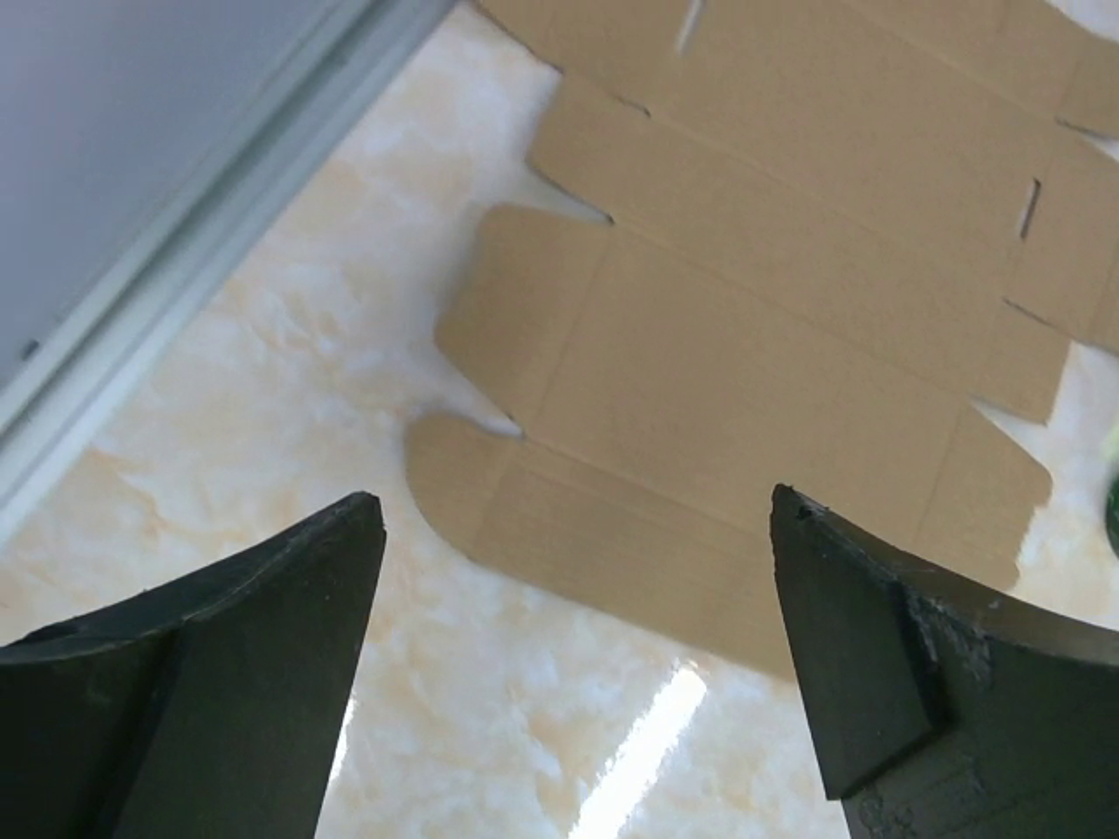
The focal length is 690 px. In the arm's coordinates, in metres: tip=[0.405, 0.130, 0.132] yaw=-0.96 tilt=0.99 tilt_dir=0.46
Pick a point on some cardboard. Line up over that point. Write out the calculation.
Cardboard: at (857, 243)
Spot straight below the gripper: (509, 502)
Offset right in the image ≈ 0.149 m
Offset up in the image ≈ 0.110 m
Image right, in the arm's axes = (cos(yaw), sin(yaw)) = (cos(-0.96), sin(-0.96)) = (0.574, -0.819)
Image up, in the arm's axes = (-sin(yaw), cos(yaw)) = (0.819, 0.574)
Move = offset right × image right + offset up × image up = 0.149 × (0.574, -0.819) + 0.110 × (0.819, 0.574) = (0.176, -0.059) m
Target = tip + move = (0.405, 0.130) + (0.176, -0.059) = (0.581, 0.071) m
Length of the move = √(0.176² + (-0.059)²) = 0.186 m
Lined up to begin with (within 0.02 m)? 0.186 ≥ 0.02, so no
